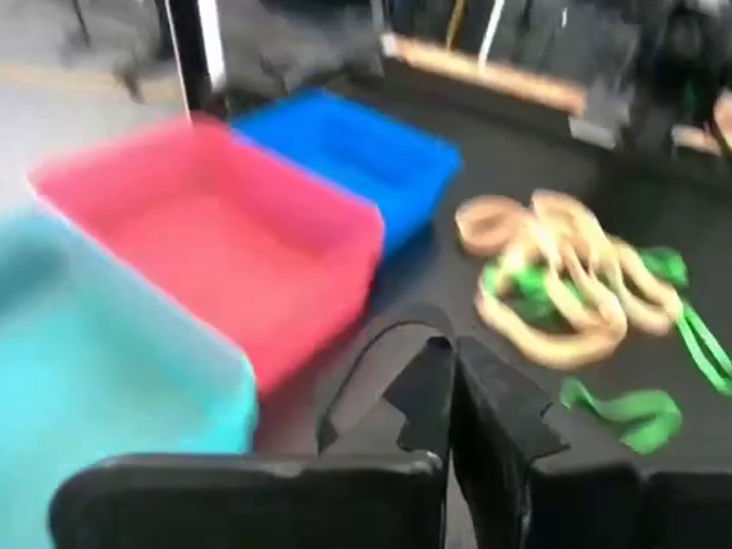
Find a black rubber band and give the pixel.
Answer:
[368, 359]

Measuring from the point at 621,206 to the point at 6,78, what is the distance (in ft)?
9.33

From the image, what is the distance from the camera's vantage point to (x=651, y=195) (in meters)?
0.47

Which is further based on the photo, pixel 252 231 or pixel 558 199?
pixel 558 199

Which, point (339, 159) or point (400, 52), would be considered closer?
point (339, 159)

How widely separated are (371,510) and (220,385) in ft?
0.73

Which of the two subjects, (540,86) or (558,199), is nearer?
(558,199)

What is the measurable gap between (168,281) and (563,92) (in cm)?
55.9

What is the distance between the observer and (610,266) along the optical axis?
368mm

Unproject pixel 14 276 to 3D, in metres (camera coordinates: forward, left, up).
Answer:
(0.291, 0.197, -0.001)

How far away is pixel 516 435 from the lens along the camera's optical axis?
0.06 m

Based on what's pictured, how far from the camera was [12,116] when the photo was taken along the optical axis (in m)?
2.13

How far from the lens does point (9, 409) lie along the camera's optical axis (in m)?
0.26

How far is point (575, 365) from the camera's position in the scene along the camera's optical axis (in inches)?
12.16

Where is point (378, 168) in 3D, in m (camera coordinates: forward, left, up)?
(0.430, -0.012, 0.092)

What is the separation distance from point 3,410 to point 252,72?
279.4 cm

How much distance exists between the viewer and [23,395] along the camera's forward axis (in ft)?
0.88

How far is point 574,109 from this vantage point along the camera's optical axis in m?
0.59
